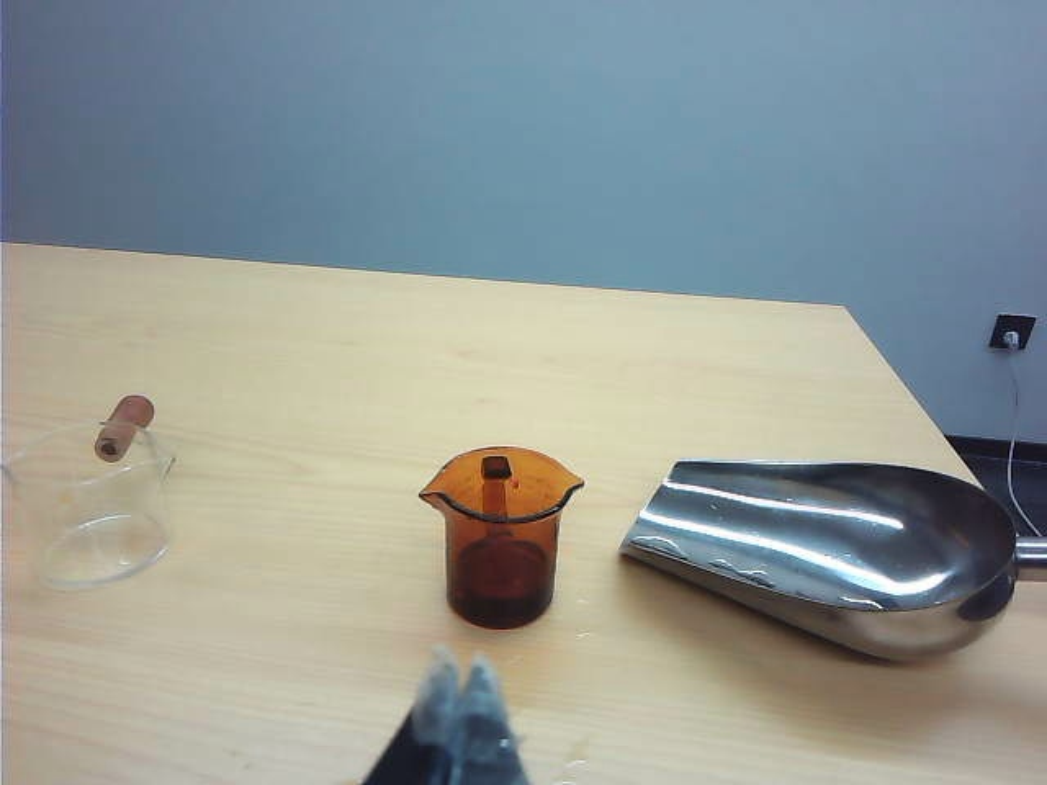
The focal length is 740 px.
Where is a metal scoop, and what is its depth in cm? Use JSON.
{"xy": [895, 563], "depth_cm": 34.1}
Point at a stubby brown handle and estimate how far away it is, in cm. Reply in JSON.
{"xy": [136, 409], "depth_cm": 39.9}
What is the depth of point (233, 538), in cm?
37.4
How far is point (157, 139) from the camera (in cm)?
178.3
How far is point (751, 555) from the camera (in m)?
0.353
